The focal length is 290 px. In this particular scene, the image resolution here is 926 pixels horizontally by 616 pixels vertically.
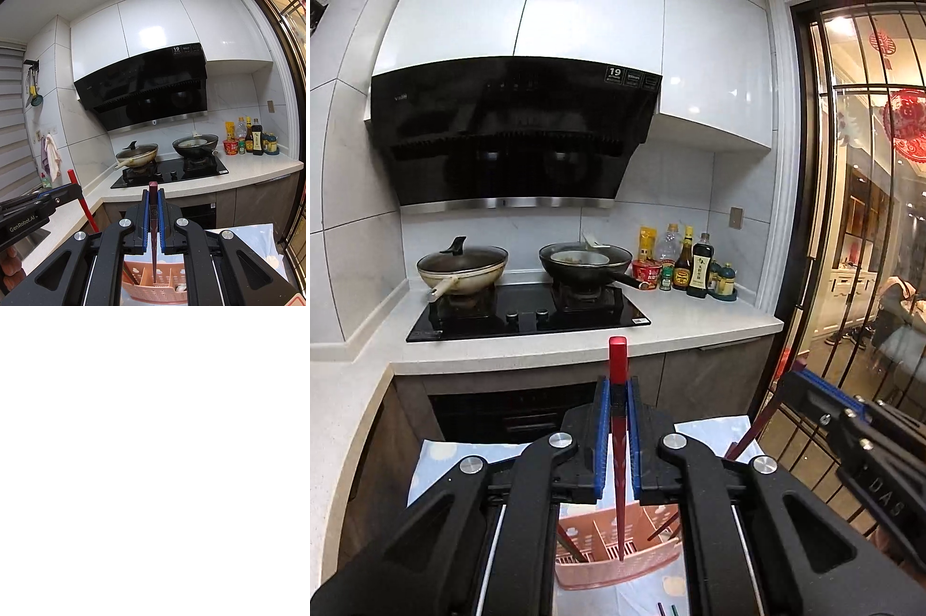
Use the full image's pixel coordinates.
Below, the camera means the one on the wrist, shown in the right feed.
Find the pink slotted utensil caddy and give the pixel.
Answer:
(617, 565)

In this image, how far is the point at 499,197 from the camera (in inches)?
39.59

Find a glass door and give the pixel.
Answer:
(902, 285)

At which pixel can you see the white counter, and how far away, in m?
[664, 327], 0.916 m

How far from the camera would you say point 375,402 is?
0.47 metres

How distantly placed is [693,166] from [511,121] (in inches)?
36.40

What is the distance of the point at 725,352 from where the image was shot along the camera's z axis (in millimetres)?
971

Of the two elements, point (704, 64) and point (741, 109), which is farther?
point (741, 109)

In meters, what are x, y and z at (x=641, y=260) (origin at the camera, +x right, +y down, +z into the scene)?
(0.106, -0.215, 1.304)

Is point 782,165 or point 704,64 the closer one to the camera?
point 704,64

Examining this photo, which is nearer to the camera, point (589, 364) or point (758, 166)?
point (589, 364)

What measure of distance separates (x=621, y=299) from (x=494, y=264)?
1.472 ft

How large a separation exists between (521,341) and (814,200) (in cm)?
115.4

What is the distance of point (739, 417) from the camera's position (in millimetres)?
618

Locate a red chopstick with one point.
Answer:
(617, 365)

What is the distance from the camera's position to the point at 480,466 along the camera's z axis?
6.3 centimetres

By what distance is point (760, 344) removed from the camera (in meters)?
1.03

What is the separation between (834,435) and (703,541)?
3.99 inches

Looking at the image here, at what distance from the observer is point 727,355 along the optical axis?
98.8 centimetres

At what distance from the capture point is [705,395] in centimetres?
103.6

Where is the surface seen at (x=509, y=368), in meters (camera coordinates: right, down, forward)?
(-0.280, 0.154, 0.704)

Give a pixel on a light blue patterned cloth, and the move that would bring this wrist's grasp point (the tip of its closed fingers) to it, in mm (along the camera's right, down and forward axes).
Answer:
[437, 455], offset (-346, 249, 299)
